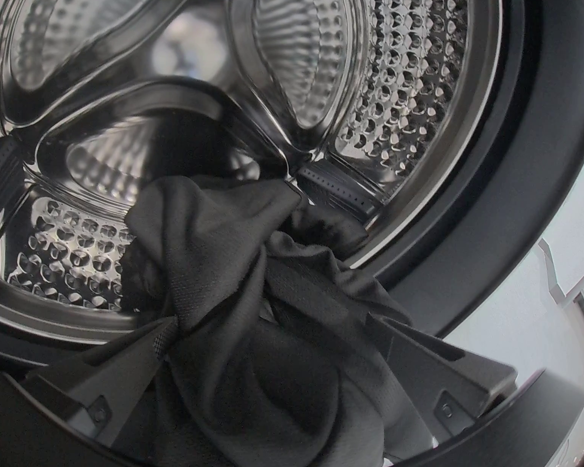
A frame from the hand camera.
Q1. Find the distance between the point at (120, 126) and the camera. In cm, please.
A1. approx. 15.5 centimeters

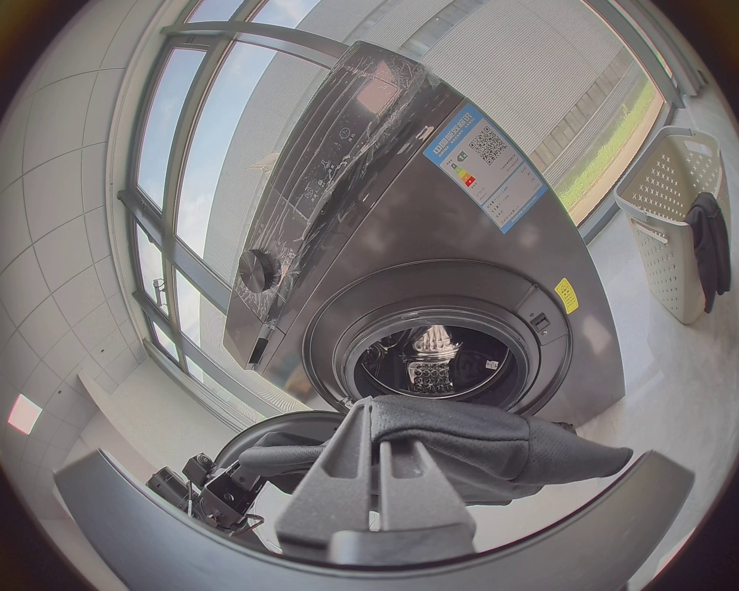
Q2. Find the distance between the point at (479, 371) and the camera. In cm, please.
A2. approx. 43.9 centimeters

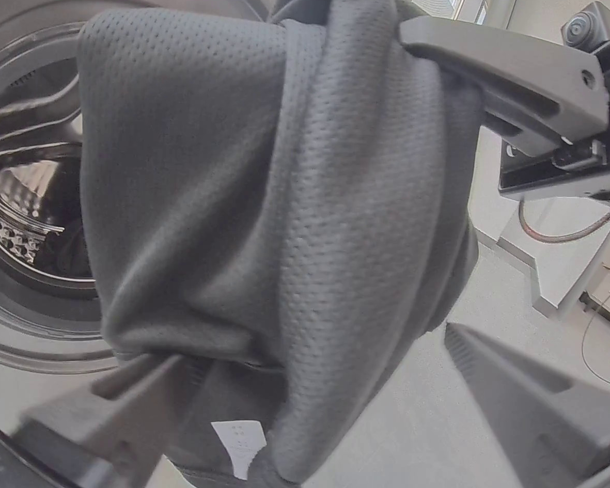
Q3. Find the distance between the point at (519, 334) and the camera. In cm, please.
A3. approx. 113.8 centimeters

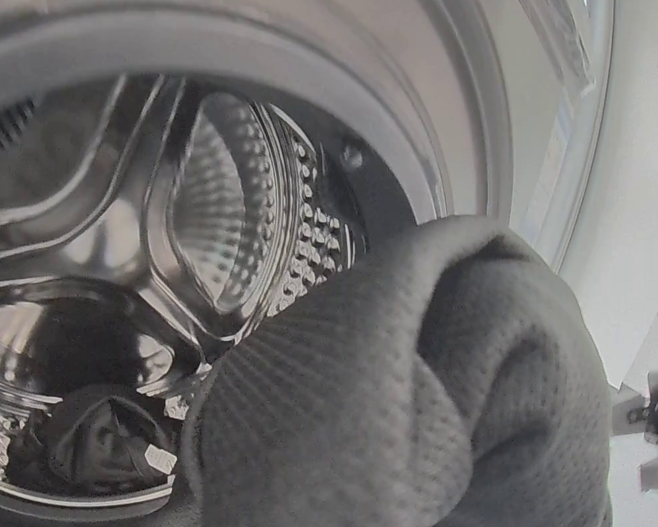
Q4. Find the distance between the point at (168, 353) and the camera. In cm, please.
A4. approx. 42.7 centimeters

